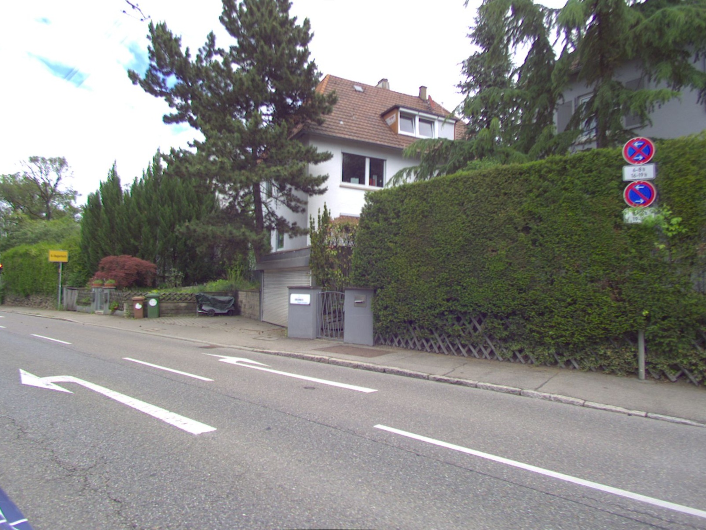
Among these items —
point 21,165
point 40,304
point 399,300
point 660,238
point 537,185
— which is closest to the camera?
point 660,238

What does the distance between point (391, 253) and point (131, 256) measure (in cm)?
1943

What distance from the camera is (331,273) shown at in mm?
12115

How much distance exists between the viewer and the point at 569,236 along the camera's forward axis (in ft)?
24.8

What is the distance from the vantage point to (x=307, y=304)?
464 inches

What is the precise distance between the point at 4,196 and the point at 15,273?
63252mm

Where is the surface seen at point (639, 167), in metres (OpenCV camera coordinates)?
(4.43, -1.47, 7.04)

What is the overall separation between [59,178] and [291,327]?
79.1 metres

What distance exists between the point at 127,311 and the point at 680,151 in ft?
63.6

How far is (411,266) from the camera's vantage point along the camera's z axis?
9.43 m

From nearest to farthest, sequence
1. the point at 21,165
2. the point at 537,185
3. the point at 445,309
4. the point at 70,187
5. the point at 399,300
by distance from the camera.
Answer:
1. the point at 537,185
2. the point at 445,309
3. the point at 399,300
4. the point at 21,165
5. the point at 70,187

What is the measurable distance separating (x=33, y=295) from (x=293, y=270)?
22606 millimetres

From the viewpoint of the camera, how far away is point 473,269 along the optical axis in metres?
8.53

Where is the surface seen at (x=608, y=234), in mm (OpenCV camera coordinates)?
(3985, -457, 7090)

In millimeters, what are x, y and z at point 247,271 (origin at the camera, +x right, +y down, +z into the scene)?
(-5769, 330, 23726)

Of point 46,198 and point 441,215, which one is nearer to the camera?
point 441,215

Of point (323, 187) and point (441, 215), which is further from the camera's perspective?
point (323, 187)

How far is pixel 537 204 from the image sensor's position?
7915 millimetres

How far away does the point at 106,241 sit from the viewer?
23058 millimetres

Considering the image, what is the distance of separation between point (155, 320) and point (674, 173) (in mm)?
17875

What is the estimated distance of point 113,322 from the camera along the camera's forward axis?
57.9ft

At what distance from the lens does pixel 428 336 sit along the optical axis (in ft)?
30.6

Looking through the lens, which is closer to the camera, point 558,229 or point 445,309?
point 558,229
